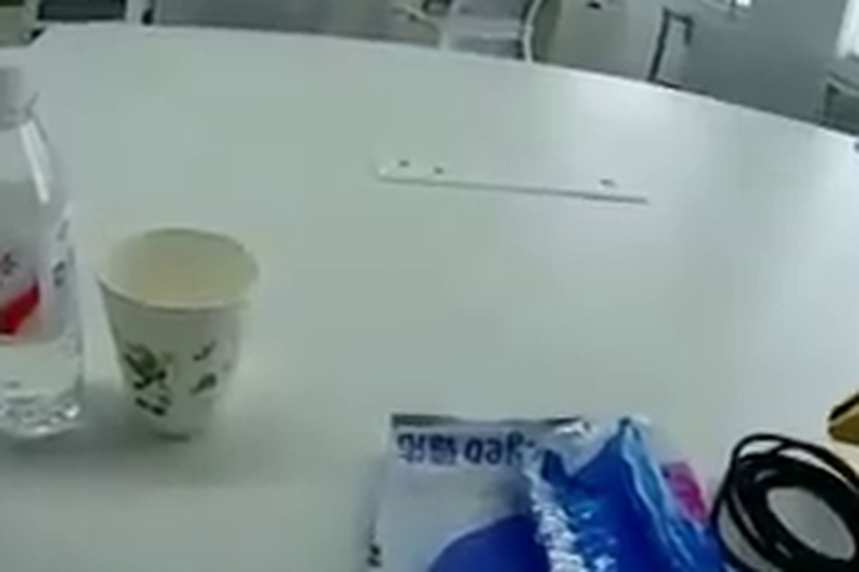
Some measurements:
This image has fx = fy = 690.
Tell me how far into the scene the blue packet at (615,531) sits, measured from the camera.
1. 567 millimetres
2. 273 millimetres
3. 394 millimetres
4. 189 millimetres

2

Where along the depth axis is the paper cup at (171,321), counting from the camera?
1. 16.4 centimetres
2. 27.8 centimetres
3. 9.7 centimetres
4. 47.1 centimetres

2

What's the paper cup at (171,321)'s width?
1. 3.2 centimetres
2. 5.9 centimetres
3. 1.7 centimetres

2

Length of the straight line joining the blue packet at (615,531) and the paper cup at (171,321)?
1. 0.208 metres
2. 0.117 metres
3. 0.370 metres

1

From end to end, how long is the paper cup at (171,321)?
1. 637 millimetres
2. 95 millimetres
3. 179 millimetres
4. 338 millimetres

2

